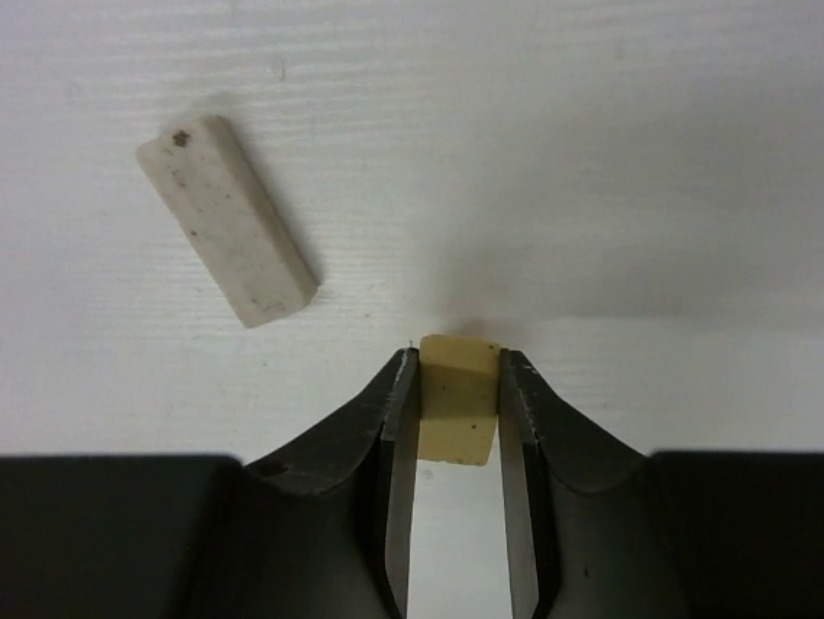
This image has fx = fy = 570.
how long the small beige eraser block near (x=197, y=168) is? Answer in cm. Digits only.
5.5
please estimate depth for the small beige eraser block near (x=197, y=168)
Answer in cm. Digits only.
14.2
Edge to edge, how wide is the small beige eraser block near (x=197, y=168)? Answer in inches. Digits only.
0.9
